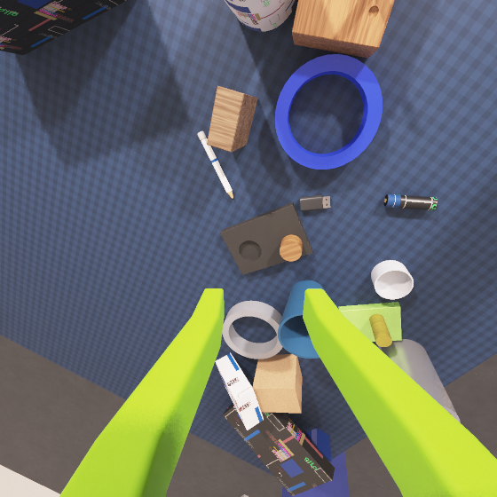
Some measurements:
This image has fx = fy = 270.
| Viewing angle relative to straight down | 29° |
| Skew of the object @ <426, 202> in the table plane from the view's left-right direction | 1° |
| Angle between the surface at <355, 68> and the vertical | 90° |
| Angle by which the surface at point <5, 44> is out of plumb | 0° |
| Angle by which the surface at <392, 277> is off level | 0° |
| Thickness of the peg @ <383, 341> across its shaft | 2 centimetres |
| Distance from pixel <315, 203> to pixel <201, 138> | 15 centimetres |
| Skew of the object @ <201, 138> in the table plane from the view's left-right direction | 64° |
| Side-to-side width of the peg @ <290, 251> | 3 centimetres |
